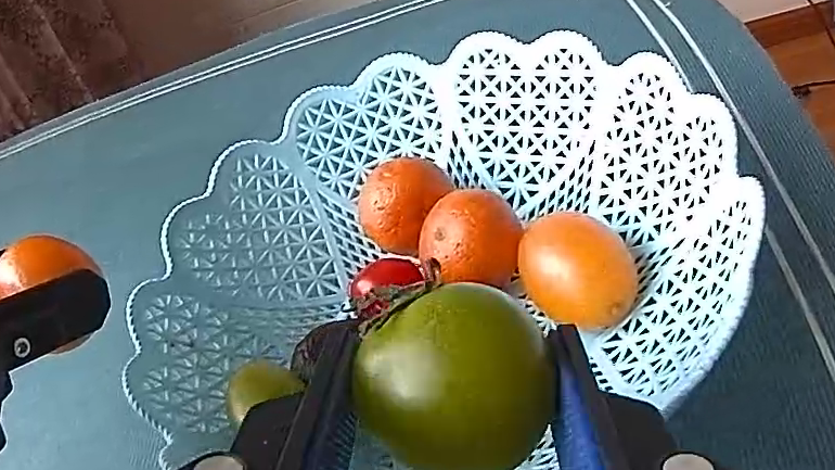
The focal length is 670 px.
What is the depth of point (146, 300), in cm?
22.4
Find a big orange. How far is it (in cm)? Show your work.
Position in the image: (473, 229)
Edges: (420, 231), (518, 241)
Size in the image = √((518 - 420)² + (241 - 231)²) = 99 px
Actual size ≈ 3.5 cm
Distance = focal length · actual size / size in the image = 670 · 3.5 / 99 = 23.7 cm
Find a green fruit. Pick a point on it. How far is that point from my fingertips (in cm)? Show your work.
Where the fingertips would meet: pixel (457, 359), depth ≈ 12.9 cm
Green fruit: pixel (455, 377), depth ≈ 9.9 cm
Forward = object depth - fingertip depth = 9.9 - 12.9 = -3.0 cm
Right of the fingertips ≈ 0.0 cm
Down from the fingertips ≈ -0.6 cm
Distance = √(forward² + right² + down²) = √((-3.0)² + 0.0² + (-0.6)²) = 3.1 cm
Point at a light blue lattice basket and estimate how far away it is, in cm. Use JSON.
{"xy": [552, 127], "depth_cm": 27.5}
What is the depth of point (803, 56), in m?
1.49
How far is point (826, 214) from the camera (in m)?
0.23
